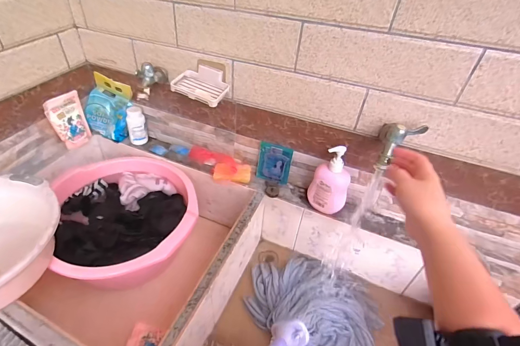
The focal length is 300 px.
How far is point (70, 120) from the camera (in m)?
0.91
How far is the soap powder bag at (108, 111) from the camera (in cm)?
96.0
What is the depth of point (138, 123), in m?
0.92
